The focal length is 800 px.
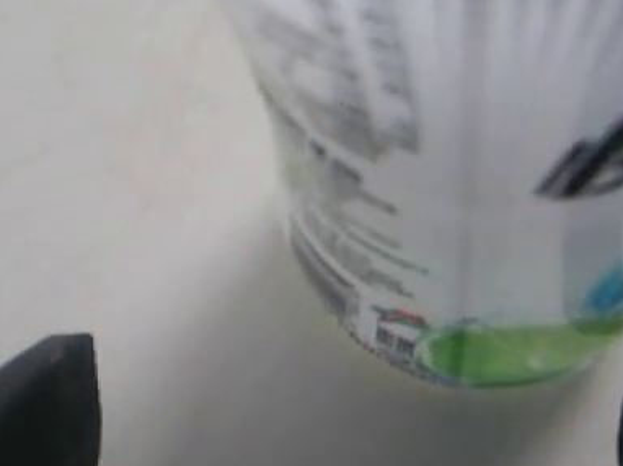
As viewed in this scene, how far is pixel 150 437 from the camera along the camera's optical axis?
0.15 m

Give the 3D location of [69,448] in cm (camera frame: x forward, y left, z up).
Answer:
(11.3, 3.2, -2.9)

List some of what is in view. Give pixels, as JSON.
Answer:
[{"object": "bottle", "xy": [494, 72]}]

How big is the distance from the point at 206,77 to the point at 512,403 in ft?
0.31

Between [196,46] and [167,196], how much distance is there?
0.04 metres

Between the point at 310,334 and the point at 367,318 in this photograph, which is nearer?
the point at 367,318

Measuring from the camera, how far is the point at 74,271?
0.17 m

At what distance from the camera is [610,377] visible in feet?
0.48

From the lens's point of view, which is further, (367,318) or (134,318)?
(134,318)

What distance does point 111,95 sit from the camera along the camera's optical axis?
0.18m

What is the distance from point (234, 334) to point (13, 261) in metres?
0.05

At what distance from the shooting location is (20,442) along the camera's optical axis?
99 millimetres

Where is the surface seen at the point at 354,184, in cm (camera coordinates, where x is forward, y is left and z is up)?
(7.8, -0.4, 0.5)

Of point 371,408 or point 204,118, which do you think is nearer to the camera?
point 371,408

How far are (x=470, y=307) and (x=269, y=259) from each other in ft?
0.23

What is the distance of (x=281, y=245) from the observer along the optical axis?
0.16m

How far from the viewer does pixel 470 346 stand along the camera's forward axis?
11.0cm

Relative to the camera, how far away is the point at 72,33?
19.0 centimetres
